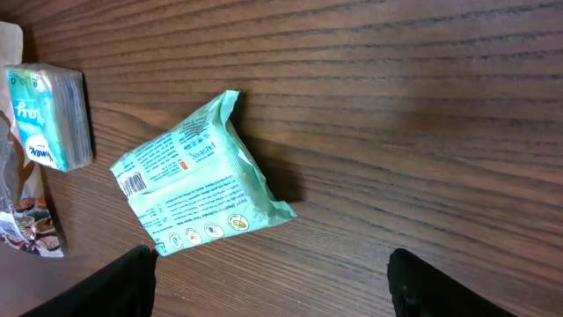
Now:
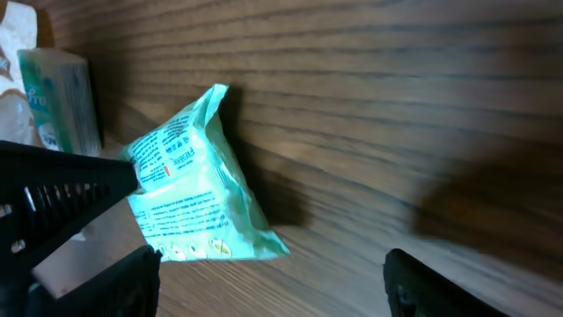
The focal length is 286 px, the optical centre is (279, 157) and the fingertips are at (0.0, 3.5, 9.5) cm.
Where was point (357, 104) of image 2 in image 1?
[341, 99]
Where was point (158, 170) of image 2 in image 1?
[171, 166]
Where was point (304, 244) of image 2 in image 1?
[301, 214]
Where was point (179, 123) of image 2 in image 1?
[195, 124]
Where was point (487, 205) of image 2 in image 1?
[434, 161]
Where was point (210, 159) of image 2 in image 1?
[230, 149]
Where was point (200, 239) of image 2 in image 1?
[218, 219]
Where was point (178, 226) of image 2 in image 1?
[197, 211]
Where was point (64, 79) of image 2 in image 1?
[60, 91]
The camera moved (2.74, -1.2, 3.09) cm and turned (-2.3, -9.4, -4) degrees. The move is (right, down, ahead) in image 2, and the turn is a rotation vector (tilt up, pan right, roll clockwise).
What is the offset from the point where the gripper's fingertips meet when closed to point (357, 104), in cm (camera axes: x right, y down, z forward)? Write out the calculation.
In image 1: (341, 99)
Lens distortion: small
With the camera's turn undone = (341, 99) rotated by (2.3, 9.4, 4) degrees = (398, 90)
Disparity in x = 398 - 357 = 41 px
Pixels from centre = 398 - 279 = 119 px
Depth = (focal length · move right - pixels from centre · move ahead) / disparity = (286 · 2.74 - 119 · 3.09) / 41 = (783.64 - 367.71) / 41 = 415.93 / 41 = 10.1 cm
Right of the camera = (x - centre x) · depth / focal length = (357 - 279) · 10.1 / 286 = 2.8 cm
Down from the camera = (y - centre y) · depth / focal length = (104 - 157) · 10.1 / 286 = -1.9 cm
Offset = (right, down, depth) - fingertips = (2.8, -1.9, 10.1) - (0.0, 3.5, 9.5) = (2.8, -5.4, 0.6) cm
If I closed now, would that point be between the fingertips? no
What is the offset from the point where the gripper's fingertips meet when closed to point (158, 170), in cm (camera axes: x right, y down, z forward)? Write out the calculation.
In image 1: (171, 166)
Lens distortion: small
With the camera's turn undone = (171, 166) rotated by (2.3, 9.4, 4) degrees = (222, 149)
Disparity in x = 222 - 158 = 64 px
Pixels from centre = 222 - 279 = -57 px
Depth = (focal length · move right - pixels from centre · move ahead) / disparity = (286 · 2.74 - (-57) · 3.09) / 64 = (783.64 - (-176.13)) / 64 = 959.77 / 64 = 15.0 cm
Right of the camera = (x - centre x) · depth / focal length = (158 - 279) · 15.0 / 286 = -6.3 cm
Down from the camera = (y - centre y) · depth / focal length = (170 - 157) · 15.0 / 286 = 0.7 cm
Offset = (right, down, depth) - fingertips = (-6.3, 0.7, 15.0) - (0.0, 3.5, 9.5) = (-6.3, -2.8, 5.5) cm
If I closed now, would that point be between the fingertips? no
